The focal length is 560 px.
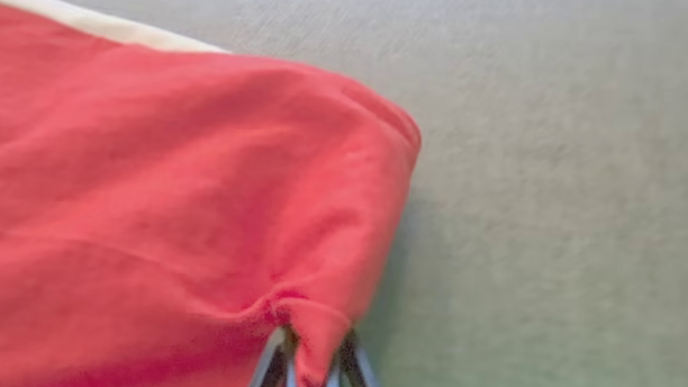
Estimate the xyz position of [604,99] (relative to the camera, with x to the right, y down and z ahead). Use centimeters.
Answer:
(9.0, -3.1, 20.6)

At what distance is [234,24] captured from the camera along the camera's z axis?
27.7cm

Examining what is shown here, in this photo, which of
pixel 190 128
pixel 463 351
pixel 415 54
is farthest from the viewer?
pixel 415 54

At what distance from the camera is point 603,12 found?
0.257m

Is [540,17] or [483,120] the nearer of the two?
[483,120]

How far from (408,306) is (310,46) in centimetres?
14.6

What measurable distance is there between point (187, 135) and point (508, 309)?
0.103 m

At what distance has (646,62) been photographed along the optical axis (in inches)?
8.80

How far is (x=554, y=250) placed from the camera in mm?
154

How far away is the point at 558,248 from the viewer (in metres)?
0.154

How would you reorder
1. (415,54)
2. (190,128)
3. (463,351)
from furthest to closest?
(415,54), (190,128), (463,351)

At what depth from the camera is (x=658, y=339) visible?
0.434 ft

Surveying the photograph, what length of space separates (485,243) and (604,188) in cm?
4.2

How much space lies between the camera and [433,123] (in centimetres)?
20.2

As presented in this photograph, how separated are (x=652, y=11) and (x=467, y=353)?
7.63 inches

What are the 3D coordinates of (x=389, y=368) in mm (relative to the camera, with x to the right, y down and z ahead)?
(11, 42, 131)

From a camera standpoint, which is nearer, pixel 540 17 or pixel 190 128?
pixel 190 128

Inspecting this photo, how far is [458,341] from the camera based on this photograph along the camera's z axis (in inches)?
5.31

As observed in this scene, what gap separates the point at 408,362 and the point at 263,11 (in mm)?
206

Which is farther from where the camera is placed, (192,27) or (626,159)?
(192,27)

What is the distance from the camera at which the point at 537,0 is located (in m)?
0.271

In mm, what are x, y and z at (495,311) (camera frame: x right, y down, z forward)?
(38, 30, 141)

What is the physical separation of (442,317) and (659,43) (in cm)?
16.2
